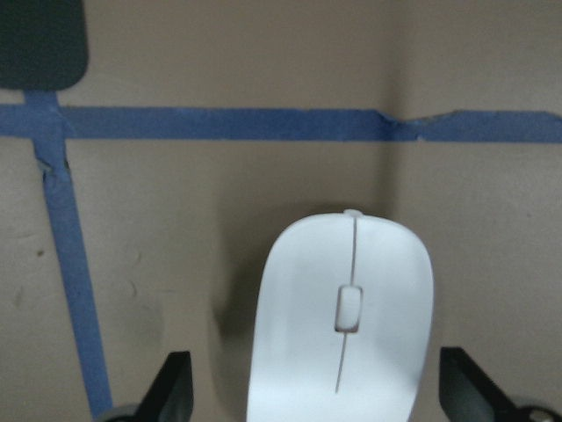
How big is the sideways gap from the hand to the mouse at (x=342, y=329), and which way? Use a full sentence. The lateral offset of the mouse at (x=342, y=329) from the gripper fingertips is 0.8 cm right.
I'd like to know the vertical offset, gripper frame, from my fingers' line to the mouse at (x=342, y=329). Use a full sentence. The up/down offset of the mouse at (x=342, y=329) from the tool axis, in the gripper frame, is 2.3 cm up.
